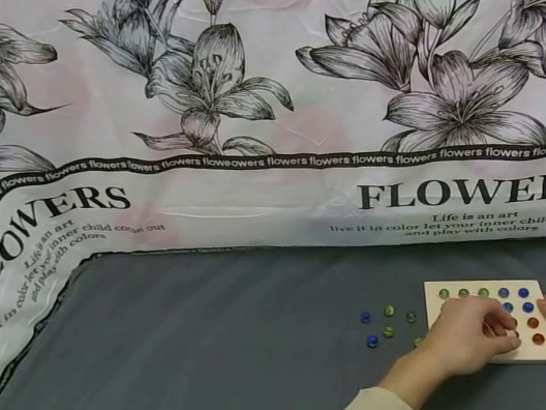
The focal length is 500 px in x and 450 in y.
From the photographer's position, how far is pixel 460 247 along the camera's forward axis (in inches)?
28.15

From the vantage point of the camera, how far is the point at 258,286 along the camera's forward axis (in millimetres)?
736

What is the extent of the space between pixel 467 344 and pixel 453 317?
0.032m

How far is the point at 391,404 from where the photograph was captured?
0.437m

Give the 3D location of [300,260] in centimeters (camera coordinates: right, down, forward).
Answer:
(4.3, 9.2, 75.9)

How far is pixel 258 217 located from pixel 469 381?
35.3cm

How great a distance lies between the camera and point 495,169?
0.588 m

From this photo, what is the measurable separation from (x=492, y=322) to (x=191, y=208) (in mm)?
428

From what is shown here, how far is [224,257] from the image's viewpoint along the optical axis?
0.797 meters

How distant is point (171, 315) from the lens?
72.0cm

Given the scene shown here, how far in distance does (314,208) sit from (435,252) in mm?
204

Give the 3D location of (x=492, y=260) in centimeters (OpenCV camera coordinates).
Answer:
(31.5, 8.9, 68.6)

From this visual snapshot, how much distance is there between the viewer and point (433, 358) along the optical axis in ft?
1.527

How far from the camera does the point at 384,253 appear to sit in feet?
2.431

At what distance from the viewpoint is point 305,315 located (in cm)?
67.4

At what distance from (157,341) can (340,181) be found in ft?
1.081

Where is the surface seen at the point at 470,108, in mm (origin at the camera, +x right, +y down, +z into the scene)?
(227, -122, 548)
